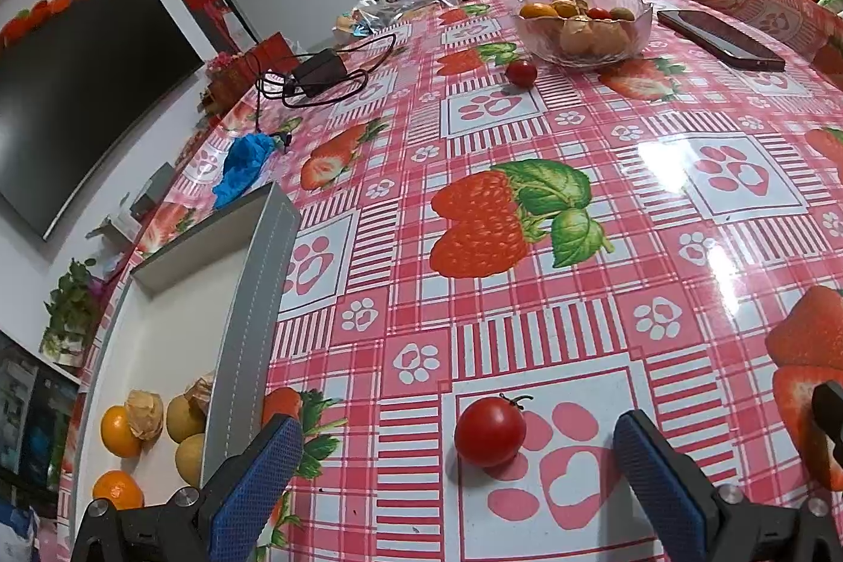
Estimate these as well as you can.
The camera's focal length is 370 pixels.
[INFO] depth at the small red tomato at (x=490, y=431): 4 in
[INFO] the husked yellow fruit at (x=188, y=453) camera range: 5 in
